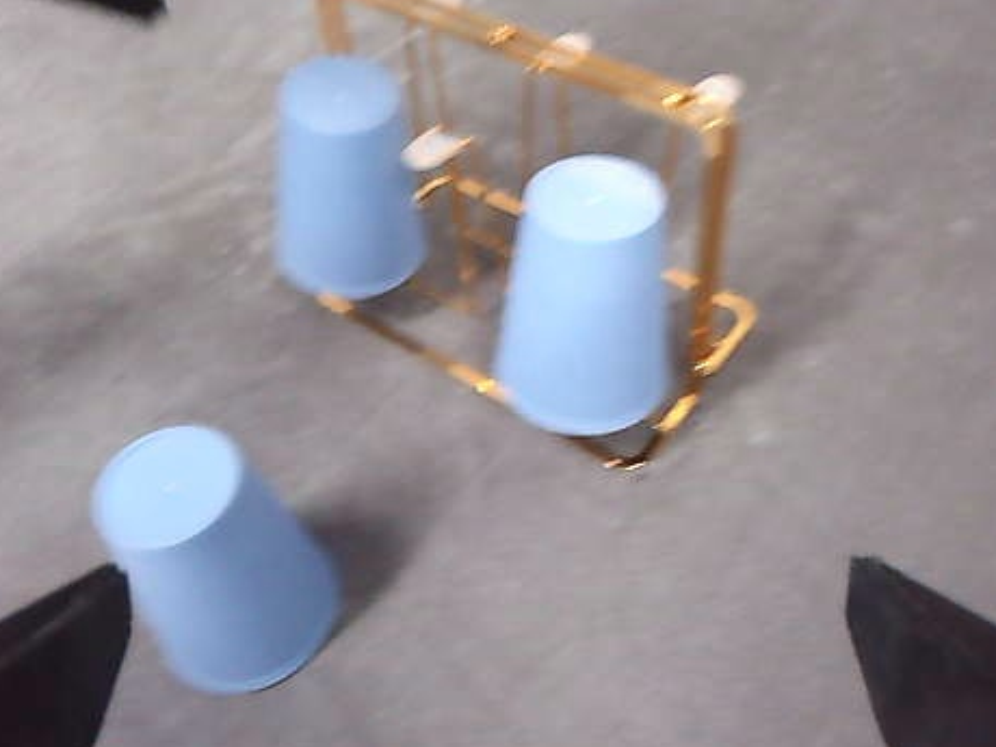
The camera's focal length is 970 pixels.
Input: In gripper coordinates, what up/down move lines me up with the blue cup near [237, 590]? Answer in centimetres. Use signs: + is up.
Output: -15.5
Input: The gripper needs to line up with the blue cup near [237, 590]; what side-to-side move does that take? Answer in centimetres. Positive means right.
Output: -10.0
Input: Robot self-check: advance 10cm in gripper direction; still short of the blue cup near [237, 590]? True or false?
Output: true
